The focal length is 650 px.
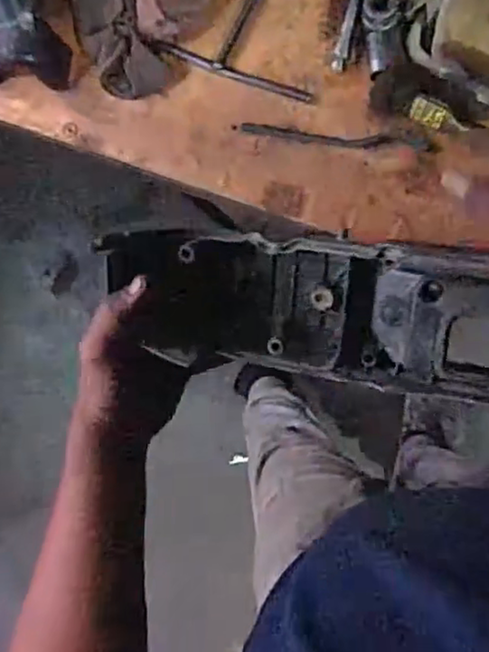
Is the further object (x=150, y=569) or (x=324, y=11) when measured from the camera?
(x=150, y=569)

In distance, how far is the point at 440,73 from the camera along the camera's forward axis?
1.767 ft

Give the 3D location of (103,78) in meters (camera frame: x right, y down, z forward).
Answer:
(-0.131, -0.233, 0.594)

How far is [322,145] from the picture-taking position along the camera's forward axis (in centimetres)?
55.8

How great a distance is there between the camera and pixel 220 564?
1174 millimetres

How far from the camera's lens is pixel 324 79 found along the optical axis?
55.9 cm

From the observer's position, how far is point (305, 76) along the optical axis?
56.4 cm

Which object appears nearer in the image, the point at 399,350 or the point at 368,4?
the point at 399,350

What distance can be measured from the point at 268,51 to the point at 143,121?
13.4 centimetres

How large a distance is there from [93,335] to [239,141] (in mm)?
236

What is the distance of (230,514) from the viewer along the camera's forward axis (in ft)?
3.95

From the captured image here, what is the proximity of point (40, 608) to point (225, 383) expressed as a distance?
84.4 cm

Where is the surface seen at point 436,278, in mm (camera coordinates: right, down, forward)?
(133, -34, 438)

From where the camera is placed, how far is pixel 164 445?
1198mm

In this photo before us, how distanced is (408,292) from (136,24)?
348 mm

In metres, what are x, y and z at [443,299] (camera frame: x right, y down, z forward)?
(0.137, -0.019, 0.439)

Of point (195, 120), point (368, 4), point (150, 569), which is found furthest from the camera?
point (150, 569)

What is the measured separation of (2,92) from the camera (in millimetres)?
615

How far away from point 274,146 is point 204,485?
78.8 centimetres

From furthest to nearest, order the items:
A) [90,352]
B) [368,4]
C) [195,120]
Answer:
1. [195,120]
2. [368,4]
3. [90,352]

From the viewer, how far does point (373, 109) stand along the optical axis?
54.5 cm

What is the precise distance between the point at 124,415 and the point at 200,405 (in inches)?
30.30
